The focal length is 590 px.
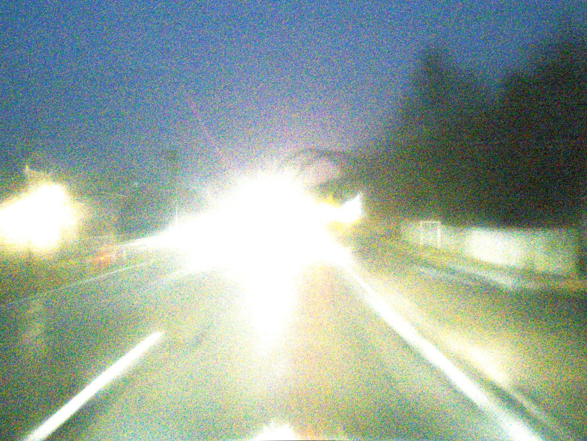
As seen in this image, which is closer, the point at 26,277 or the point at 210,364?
the point at 210,364

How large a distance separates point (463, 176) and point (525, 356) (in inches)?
1138

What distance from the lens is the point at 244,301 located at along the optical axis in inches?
441

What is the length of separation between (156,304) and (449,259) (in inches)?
429

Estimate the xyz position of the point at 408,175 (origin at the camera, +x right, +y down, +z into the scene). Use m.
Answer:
(6.40, -2.40, 32.74)

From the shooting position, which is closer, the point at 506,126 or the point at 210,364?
the point at 210,364

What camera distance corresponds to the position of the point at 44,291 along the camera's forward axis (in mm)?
13747

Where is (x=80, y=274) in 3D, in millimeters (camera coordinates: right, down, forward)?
(-6223, 1489, 17415)

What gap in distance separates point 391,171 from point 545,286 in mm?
24162

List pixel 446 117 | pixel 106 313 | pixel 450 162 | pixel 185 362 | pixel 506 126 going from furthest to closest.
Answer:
pixel 506 126 > pixel 450 162 > pixel 446 117 > pixel 106 313 > pixel 185 362

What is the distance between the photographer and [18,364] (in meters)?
6.74

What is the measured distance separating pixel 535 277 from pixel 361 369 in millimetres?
7890

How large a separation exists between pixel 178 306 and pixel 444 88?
25.2m

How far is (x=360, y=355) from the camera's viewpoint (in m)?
6.84

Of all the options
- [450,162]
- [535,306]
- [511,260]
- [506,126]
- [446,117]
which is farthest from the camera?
[506,126]

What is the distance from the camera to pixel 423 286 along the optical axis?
12.3 m

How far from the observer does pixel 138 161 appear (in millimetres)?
41146

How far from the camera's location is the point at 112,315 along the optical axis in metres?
10.1

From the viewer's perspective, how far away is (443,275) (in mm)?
14265

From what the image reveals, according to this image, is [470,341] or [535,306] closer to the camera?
[470,341]

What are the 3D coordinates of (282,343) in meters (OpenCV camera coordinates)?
(-0.13, 1.46, 7.40)

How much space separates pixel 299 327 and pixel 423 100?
2781cm

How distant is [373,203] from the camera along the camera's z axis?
206ft
